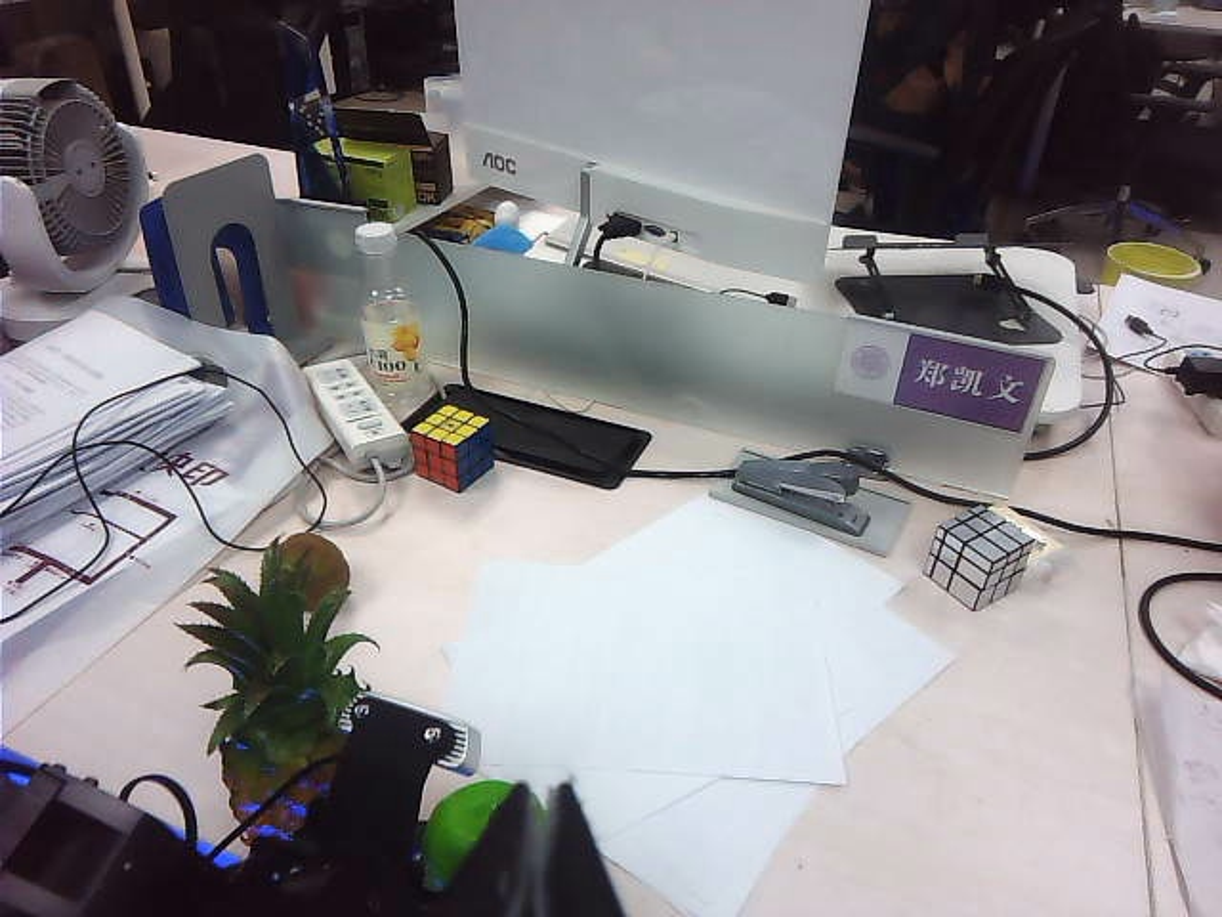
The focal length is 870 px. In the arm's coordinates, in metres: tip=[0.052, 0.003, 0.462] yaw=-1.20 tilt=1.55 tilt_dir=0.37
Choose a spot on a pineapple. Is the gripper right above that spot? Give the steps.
Pineapple: at (279, 669)
Where the gripper would land: below the picture
Gap right in the picture ≈ -0.170 m
Gap up in the picture ≈ 0.258 m
Picture right, in the arm's axes = (cos(yaw), sin(yaw)) = (cos(-1.20), sin(-1.20)) = (0.362, -0.932)
Picture up, in the arm's axes = (-sin(yaw), cos(yaw)) = (0.932, 0.362)
Move = gap right × picture right + gap up × picture up = -0.170 × (0.362, -0.932) + 0.258 × (0.932, 0.362) = (0.179, 0.252) m
New position = tip + move = (0.052, 0.003) + (0.179, 0.252) = (0.231, 0.255) m
Length of the move = √(0.179² + 0.252²) = 0.309 m
Lined up (within 0.02 m)? 0.309 ≥ 0.02, so no
